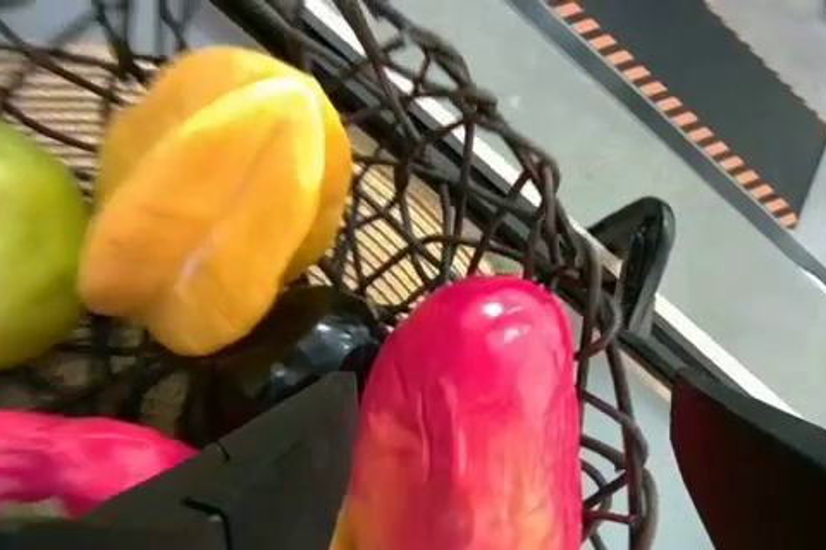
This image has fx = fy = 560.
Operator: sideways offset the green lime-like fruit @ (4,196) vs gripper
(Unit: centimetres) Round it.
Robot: left: 13
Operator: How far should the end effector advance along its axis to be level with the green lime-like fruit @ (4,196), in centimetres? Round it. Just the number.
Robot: 5
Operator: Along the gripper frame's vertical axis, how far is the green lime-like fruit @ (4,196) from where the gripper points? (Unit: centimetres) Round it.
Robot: up: 3
